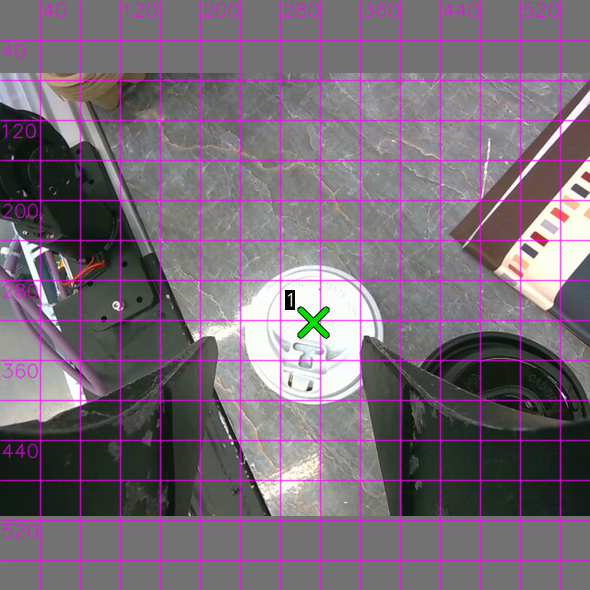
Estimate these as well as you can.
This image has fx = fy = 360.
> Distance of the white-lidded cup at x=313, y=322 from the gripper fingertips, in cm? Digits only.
7.6
